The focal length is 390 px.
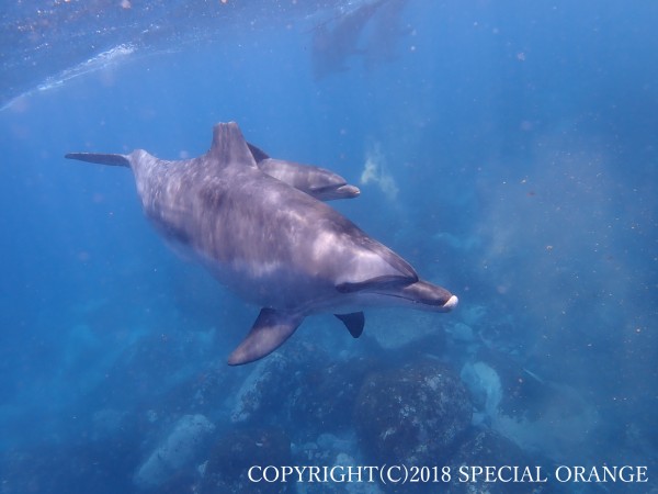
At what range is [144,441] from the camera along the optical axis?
15.5m

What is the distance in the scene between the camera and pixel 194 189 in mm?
5492

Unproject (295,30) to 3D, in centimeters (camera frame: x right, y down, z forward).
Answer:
(-377, -2442, 4412)

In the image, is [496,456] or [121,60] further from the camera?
[121,60]

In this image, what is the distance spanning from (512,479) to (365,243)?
9606mm

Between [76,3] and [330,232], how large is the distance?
1958cm

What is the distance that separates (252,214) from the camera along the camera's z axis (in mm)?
4258

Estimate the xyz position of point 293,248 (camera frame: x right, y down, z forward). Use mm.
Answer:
(-352, 16, 3867)

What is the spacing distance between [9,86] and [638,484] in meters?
37.5

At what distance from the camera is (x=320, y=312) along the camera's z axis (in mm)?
4270

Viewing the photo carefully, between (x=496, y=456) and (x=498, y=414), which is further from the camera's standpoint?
(x=498, y=414)

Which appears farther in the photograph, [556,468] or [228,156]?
[556,468]

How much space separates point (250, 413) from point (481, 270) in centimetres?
1149

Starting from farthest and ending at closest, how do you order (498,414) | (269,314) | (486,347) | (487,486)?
1. (486,347)
2. (498,414)
3. (487,486)
4. (269,314)

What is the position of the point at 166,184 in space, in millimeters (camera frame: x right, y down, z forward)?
(-2728, -1038, 6555)

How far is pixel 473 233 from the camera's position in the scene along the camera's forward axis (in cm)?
2048

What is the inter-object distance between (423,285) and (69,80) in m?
40.3

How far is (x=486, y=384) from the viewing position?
522 inches

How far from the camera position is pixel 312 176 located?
546 cm

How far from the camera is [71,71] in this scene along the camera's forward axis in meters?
29.4

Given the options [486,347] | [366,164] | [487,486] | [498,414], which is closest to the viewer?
[487,486]

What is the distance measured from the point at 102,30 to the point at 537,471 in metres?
27.7

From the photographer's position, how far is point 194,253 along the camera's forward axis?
583 centimetres
